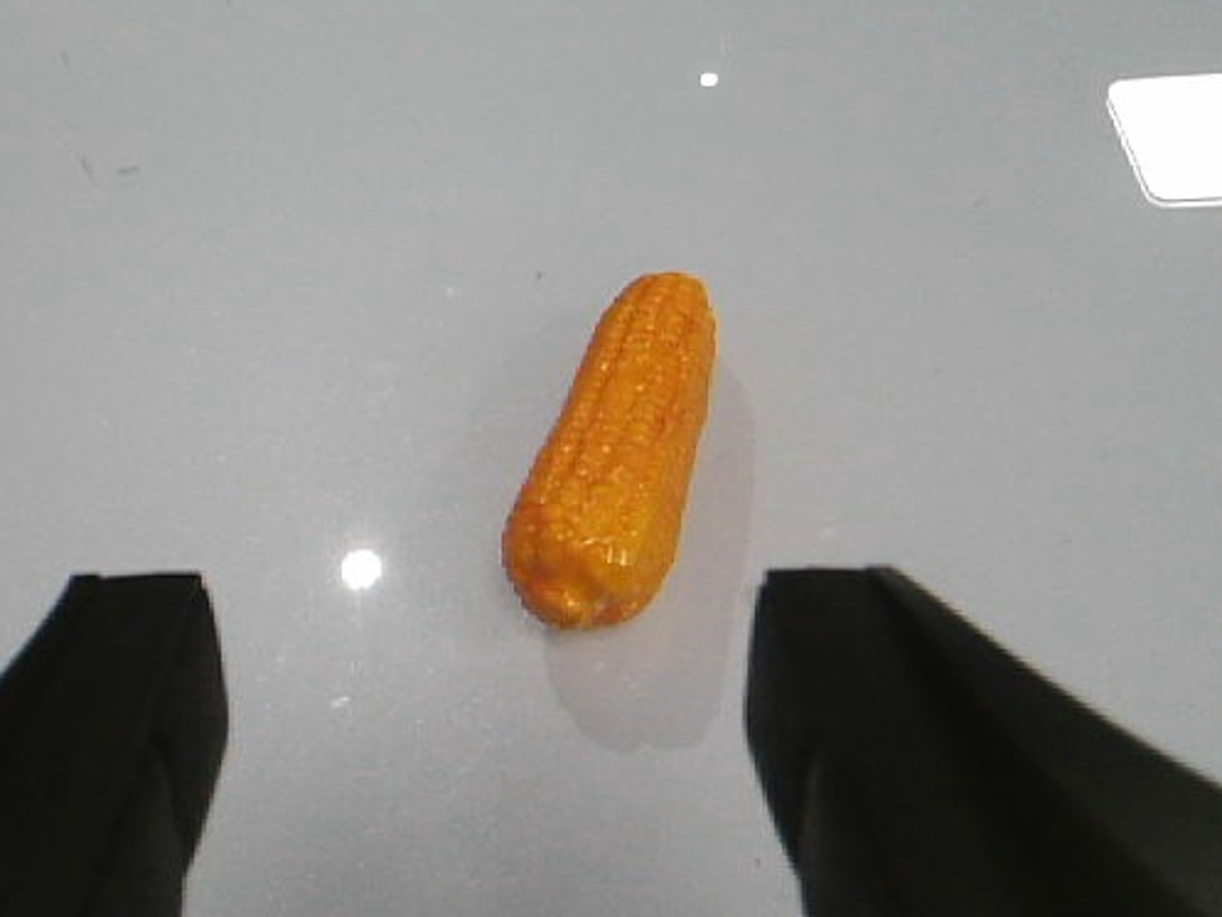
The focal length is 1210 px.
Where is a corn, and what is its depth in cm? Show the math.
Location: (591, 537)
Opposite edges: (558, 421), (687, 481)
Size in pixels = sqrt((687 - 558)^2 + (481 - 421)^2) = 142 px
Physical size: about 4.1 cm
Depth = focal length * physical size / size in pixels = 1210 * 4.1 / 142 = 34.9 cm
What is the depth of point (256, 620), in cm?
37.2
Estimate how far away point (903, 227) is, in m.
0.443
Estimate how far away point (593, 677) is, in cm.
34.5
